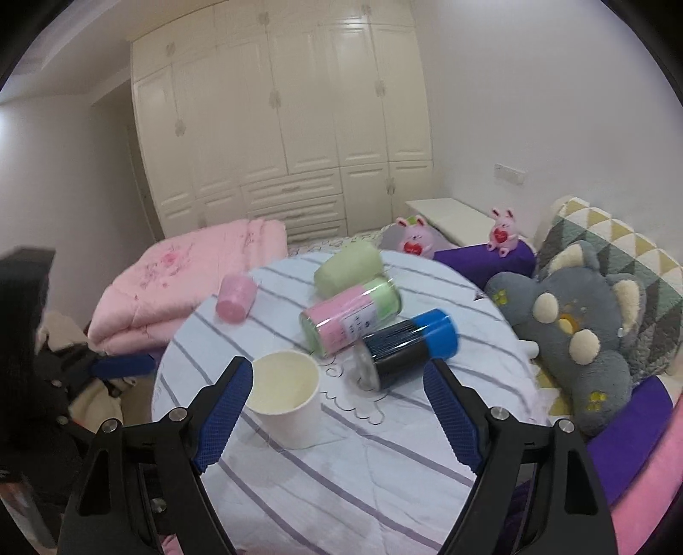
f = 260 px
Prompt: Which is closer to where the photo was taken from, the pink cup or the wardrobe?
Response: the pink cup

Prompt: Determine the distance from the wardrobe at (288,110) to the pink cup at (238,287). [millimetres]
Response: around 1793 mm

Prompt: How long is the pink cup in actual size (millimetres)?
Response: around 88 mm

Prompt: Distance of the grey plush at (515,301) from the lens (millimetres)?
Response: around 683 mm

